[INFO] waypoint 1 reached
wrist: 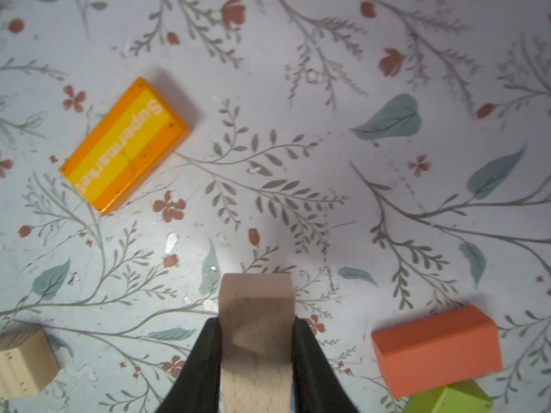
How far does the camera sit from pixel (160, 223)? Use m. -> 0.124m
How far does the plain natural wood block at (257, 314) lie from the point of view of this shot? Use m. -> 0.088m
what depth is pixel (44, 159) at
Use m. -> 0.113m
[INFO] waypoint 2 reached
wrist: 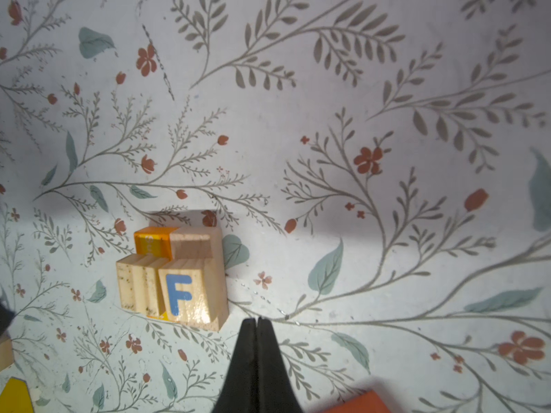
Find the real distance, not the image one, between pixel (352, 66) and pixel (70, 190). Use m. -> 0.216m
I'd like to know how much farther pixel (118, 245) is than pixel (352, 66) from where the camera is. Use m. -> 0.058m
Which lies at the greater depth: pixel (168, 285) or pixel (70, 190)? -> pixel (70, 190)
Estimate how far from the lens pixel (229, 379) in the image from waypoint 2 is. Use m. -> 0.064m
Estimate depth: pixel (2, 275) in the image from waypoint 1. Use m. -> 0.124m
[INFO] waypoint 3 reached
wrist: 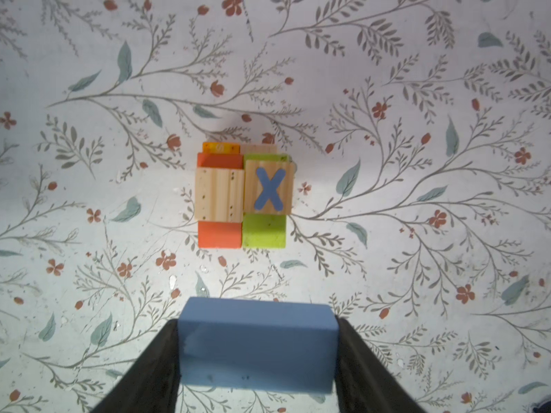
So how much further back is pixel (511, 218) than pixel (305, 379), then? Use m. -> 0.142m
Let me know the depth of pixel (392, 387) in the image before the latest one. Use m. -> 0.137m
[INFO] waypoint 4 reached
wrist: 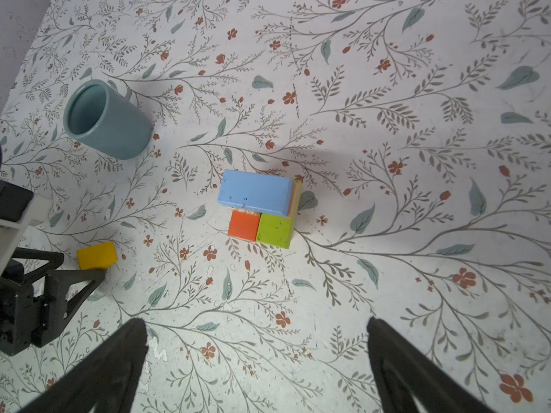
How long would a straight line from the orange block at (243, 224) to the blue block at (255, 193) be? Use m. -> 0.041m
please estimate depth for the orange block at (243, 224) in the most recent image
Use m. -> 0.219m
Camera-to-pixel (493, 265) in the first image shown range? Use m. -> 0.140m
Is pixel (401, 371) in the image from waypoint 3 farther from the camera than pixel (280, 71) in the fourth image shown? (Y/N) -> N
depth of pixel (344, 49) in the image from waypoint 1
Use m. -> 0.112m
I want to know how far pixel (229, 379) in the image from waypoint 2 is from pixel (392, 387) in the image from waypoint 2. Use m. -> 0.118m
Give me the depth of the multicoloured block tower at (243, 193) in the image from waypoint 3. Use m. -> 0.136m
